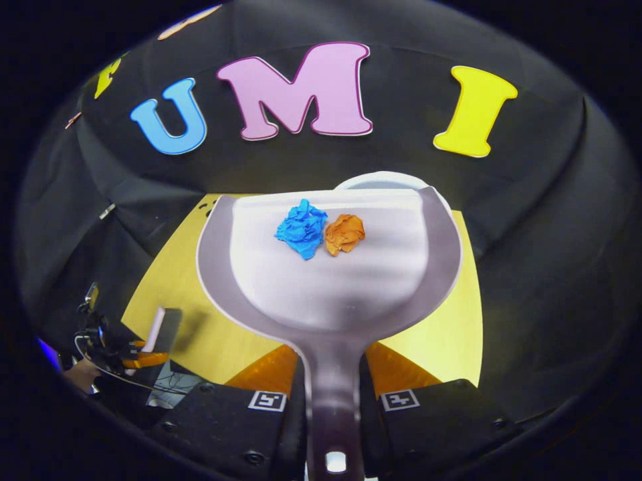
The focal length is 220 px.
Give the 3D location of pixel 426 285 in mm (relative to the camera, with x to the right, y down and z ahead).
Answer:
(73, 35, 133)

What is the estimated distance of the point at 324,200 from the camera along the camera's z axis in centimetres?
19.2

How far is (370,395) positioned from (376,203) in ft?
0.532

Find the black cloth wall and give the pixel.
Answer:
[544, 221]

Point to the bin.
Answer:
(382, 181)

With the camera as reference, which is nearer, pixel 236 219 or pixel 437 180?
pixel 236 219

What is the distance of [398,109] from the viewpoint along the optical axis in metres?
0.333

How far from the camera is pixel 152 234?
2.435ft

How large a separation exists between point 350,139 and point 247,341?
564 mm

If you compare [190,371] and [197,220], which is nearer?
[190,371]

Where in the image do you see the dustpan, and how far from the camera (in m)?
[330, 267], 0.163 m

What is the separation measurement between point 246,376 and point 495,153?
1.960 feet

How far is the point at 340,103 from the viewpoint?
1.151ft

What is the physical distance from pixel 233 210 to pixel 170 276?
0.564 m

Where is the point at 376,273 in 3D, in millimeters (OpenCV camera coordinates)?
(42, 28, 154)

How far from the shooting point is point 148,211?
0.678 m

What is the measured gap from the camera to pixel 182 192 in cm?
70.6

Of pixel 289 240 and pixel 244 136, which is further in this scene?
pixel 244 136

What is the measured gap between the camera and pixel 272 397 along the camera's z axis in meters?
0.058

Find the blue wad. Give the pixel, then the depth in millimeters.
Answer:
[301,228], 177 millimeters

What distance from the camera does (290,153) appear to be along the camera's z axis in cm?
49.4
